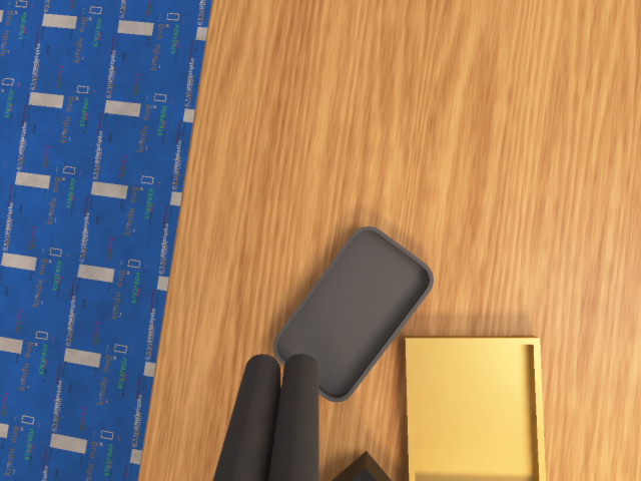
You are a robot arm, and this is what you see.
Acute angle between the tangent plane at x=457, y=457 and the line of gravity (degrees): 90
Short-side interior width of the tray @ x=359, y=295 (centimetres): 5.5
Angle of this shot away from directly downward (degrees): 7
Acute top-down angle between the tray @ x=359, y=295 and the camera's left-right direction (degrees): 53
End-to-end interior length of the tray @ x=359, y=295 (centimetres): 10.0
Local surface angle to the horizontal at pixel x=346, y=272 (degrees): 0
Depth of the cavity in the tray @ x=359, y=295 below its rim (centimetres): 0.9
